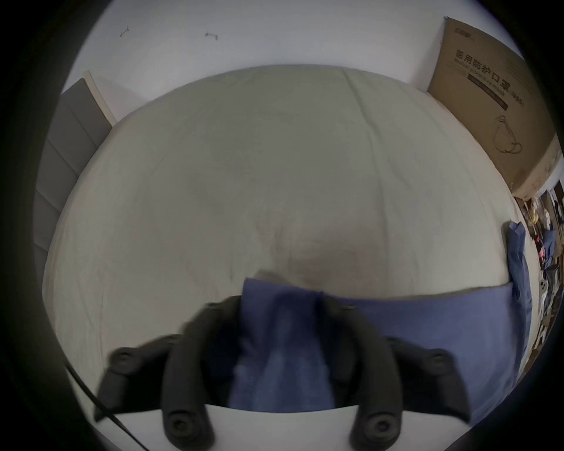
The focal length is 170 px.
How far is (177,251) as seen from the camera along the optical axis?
0.125 metres

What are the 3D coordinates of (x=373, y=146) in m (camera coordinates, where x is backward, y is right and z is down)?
(-0.171, 0.113, -0.099)

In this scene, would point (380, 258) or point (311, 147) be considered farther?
point (311, 147)

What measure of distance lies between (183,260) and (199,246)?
0.061 feet

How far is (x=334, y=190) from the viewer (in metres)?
0.143

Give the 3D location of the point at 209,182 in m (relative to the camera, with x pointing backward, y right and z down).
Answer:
(-0.155, -0.074, -0.045)

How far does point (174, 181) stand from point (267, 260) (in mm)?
143

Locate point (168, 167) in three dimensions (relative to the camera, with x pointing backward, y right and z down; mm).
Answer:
(-174, -147, -76)

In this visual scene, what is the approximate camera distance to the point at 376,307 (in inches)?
4.06

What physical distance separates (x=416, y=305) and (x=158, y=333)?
21.7 cm

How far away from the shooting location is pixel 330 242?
12.3cm

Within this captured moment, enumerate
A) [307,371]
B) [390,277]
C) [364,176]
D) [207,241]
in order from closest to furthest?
[307,371], [390,277], [207,241], [364,176]

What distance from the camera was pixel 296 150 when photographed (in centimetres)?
16.8

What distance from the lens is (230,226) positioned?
133 millimetres

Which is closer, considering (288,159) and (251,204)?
(251,204)

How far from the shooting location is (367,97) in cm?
24.7

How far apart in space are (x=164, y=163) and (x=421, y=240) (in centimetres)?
30.9

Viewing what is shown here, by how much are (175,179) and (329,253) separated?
7.09 inches

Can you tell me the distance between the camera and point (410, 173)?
15.2 cm

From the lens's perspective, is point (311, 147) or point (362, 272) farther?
point (311, 147)

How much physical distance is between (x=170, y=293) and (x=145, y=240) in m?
0.065

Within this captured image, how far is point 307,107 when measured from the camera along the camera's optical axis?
21.4 centimetres

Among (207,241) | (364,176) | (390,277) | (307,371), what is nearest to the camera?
(307,371)
